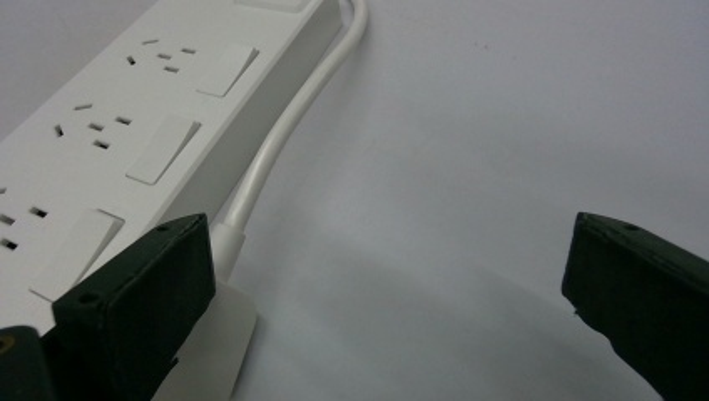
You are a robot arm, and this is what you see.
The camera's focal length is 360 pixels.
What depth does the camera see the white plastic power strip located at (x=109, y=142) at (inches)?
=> 5.4 inches
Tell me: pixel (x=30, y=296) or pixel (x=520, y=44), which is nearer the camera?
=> pixel (x=30, y=296)
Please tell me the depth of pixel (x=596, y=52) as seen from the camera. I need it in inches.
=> 6.8 inches
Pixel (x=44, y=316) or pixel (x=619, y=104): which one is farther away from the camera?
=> pixel (x=619, y=104)
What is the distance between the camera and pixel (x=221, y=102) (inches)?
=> 5.6 inches
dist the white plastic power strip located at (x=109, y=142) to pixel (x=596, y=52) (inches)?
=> 8.6 inches
